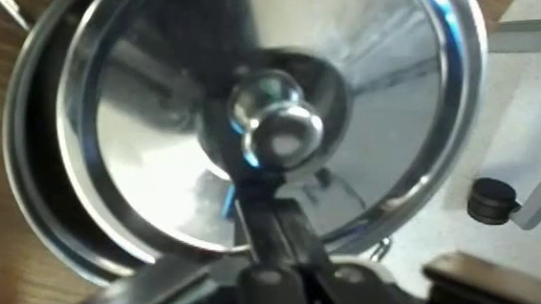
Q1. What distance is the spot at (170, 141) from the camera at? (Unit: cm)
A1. About 17.8 cm.

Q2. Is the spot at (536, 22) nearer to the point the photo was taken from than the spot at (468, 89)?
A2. No

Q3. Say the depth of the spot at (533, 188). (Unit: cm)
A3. 124.0 cm, roughly.

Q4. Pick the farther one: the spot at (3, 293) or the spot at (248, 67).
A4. Looks like the spot at (3, 293).

